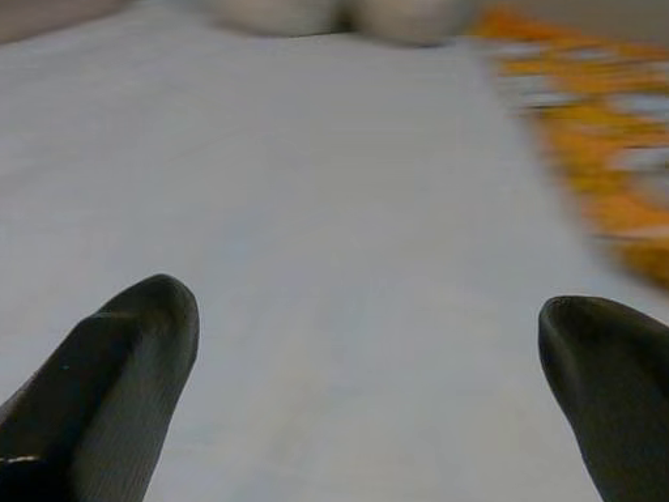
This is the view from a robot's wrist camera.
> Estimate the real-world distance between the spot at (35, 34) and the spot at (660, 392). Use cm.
105.4 cm
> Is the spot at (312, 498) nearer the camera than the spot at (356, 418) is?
yes
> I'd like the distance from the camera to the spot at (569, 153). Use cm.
63.8 cm
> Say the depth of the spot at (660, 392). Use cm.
6.9 cm
